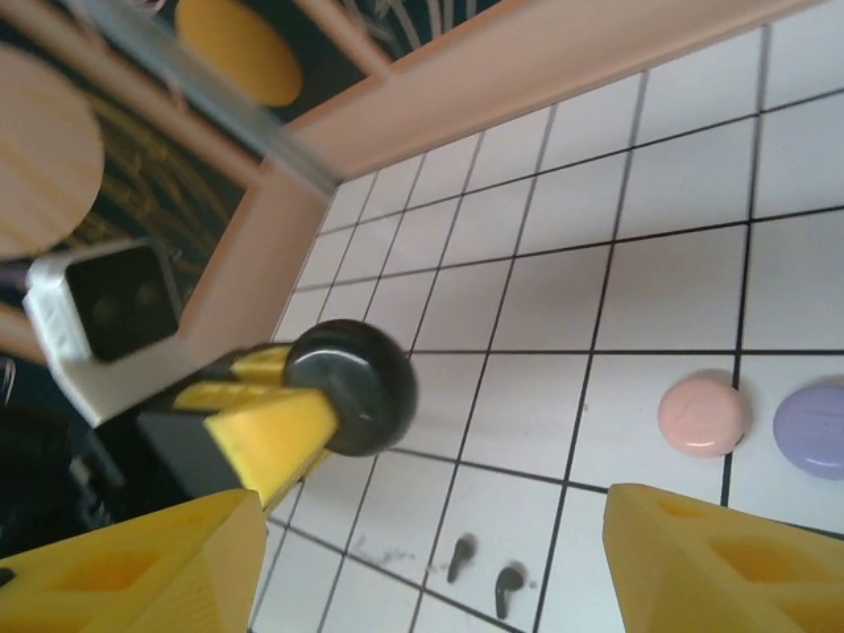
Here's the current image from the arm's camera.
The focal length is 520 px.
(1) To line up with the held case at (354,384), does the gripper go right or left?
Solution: Left.
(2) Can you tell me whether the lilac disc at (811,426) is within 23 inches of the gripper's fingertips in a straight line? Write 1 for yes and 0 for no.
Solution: 1
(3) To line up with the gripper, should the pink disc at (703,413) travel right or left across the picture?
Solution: Left.
